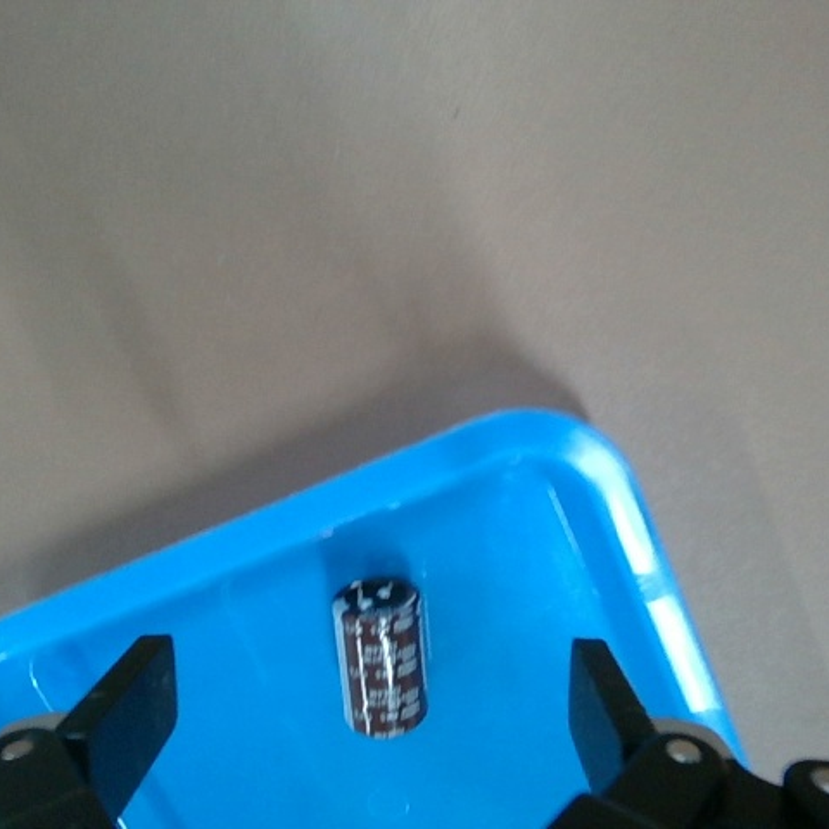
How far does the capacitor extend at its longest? 5.3cm
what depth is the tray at 23.4cm
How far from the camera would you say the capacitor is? 21.9cm
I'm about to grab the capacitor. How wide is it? 2.9cm
